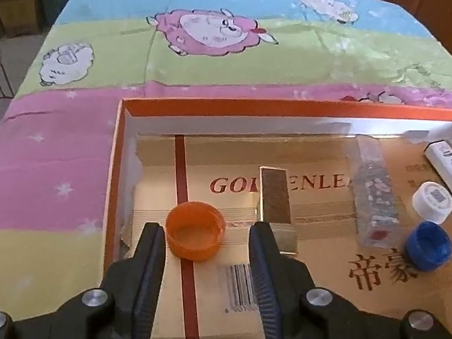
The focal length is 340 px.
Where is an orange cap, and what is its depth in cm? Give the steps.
Location: (195, 226)
Opposite edges: (194, 202), (194, 261)
Size in pixels = 261 - 202 = 59 px
Physical size ~ 3.1 cm
Distance = focal length * physical size / size in pixels = 340 * 3.1 / 59 = 17.9 cm
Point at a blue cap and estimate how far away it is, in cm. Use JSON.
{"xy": [428, 248], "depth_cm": 17.2}
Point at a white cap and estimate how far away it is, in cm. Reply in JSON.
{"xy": [434, 203], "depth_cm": 19.2}
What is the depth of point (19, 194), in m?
0.187
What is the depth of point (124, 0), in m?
0.394
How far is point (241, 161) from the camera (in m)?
0.221
